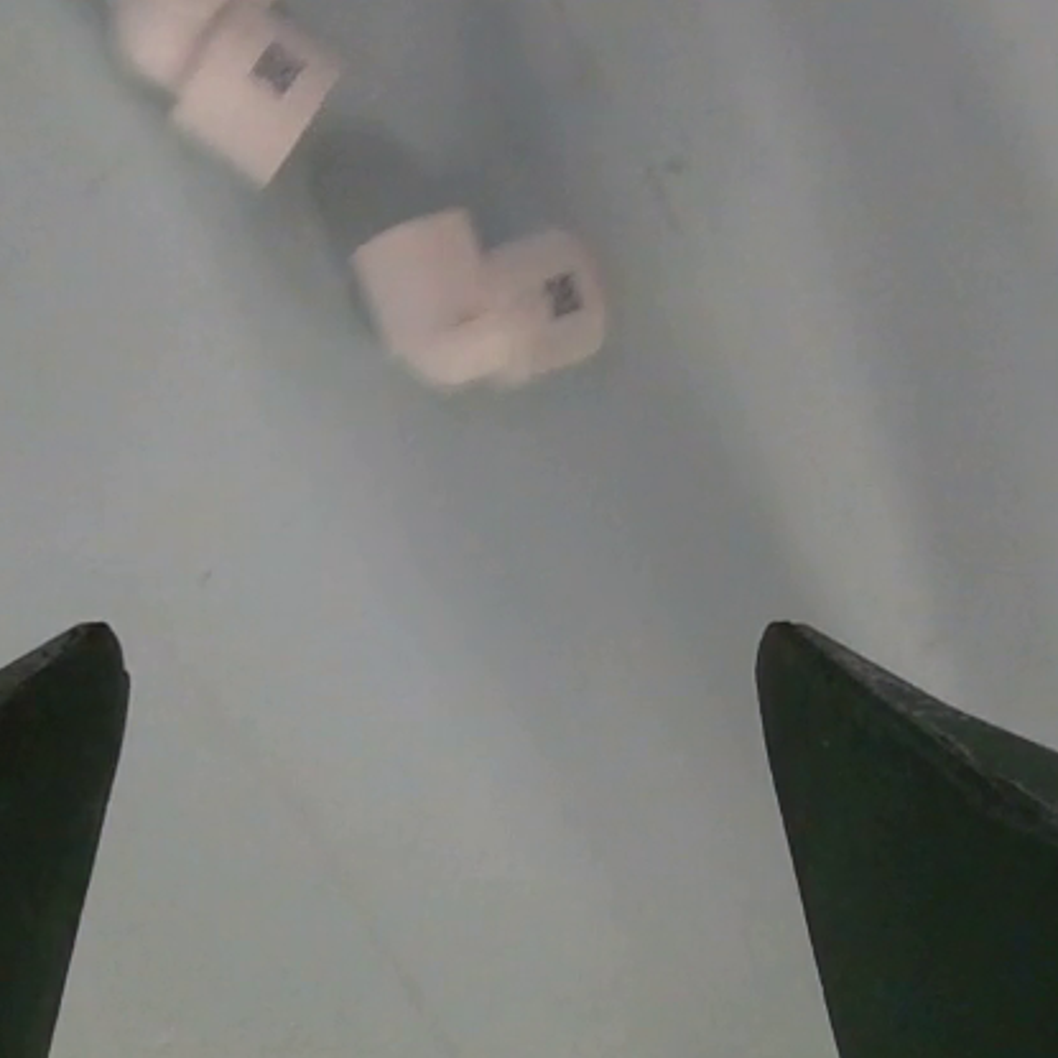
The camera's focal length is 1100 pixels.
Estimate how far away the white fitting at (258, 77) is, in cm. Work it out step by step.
True size ≈ 3.5 cm
Edge pixels: (209, 148), (293, 29)
Size in pixels = √((293 - 209)² + (148 - 29)²) = 146 px
Distance = focal length × true size / size in pixels = 1100 × 3.5 / 146 = 26.4 cm
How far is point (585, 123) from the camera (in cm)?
33.5
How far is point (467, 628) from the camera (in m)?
0.318
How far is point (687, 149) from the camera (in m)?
0.349
